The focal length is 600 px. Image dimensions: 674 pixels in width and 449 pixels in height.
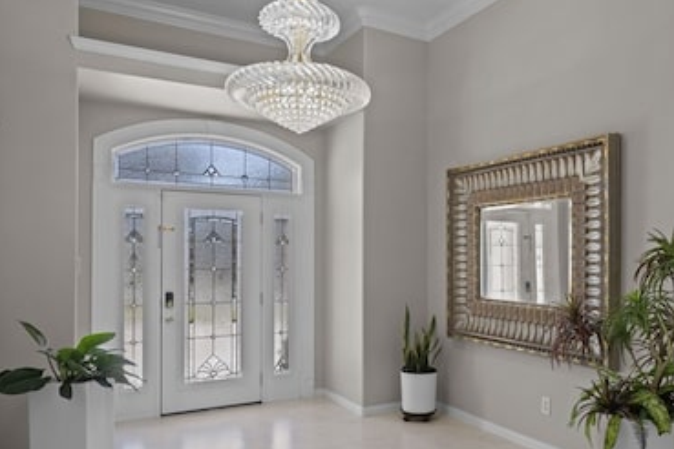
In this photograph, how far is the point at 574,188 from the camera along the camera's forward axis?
3.82 meters

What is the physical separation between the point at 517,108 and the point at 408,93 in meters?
1.26

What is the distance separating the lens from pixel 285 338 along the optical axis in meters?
5.89

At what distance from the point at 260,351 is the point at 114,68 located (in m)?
2.72

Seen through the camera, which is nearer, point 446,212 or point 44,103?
point 44,103

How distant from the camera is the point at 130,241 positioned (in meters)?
5.39

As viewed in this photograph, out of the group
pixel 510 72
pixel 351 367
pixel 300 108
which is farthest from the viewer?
pixel 351 367

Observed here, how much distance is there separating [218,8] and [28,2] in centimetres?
154

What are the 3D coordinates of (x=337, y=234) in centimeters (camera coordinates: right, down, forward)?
(2, 10, 572)

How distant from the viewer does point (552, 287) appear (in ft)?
13.2

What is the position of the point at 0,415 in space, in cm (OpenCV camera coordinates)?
(-212, 122, 403)

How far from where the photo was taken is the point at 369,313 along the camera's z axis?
5176 millimetres

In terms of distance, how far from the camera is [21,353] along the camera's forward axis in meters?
4.06

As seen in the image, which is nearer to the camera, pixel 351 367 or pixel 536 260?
pixel 536 260

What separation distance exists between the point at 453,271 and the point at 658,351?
240cm

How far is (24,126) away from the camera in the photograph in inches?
164

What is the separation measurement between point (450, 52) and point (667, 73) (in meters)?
2.22

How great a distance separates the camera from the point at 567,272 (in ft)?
12.8

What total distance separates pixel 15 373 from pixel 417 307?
3102 millimetres

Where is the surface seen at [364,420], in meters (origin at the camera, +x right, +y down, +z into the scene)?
(0.24, 1.66, 4.98)

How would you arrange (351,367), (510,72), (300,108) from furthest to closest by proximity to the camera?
(351,367) → (510,72) → (300,108)

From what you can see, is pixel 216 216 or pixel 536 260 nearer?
pixel 536 260

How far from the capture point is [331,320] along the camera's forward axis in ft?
19.1
